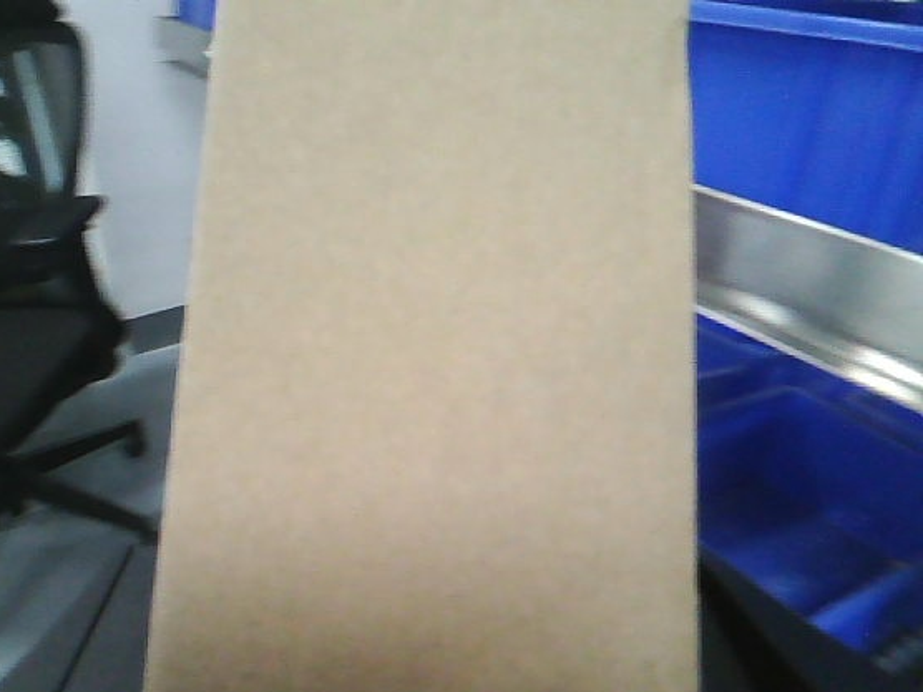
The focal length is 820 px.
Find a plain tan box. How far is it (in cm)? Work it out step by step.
Pixel: (435, 415)
Edge pixels: (176, 398), (694, 398)
Apparent size = 694 - 176 = 518 px
Real size: about 5.0 cm
Depth = focal length * real size / apparent size = 820 * 5.0 / 518 = 7.9 cm
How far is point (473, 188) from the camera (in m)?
0.08
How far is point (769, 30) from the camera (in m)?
0.64
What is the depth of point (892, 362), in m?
0.59
